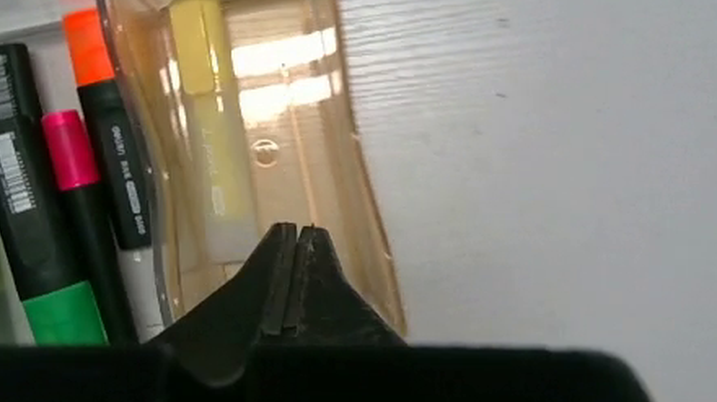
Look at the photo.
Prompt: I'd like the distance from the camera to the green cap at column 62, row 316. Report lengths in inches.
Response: Approx. 10.1 inches

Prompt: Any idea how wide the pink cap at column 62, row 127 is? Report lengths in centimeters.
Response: Approx. 1.6 centimeters

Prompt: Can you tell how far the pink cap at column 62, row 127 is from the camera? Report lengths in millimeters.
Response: Approx. 264 millimeters

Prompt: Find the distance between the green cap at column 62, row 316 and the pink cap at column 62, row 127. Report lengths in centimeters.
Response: Approx. 7.7 centimeters

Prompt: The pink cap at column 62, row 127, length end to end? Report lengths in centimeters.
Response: Approx. 3.2 centimeters

